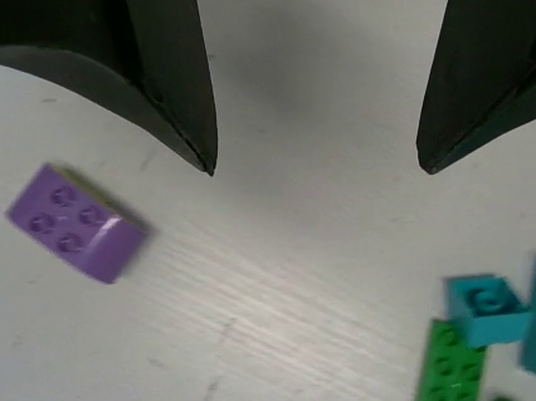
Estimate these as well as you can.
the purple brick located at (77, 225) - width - 0.033 m
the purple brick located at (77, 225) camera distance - 0.229 m
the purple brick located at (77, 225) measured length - 0.060 m
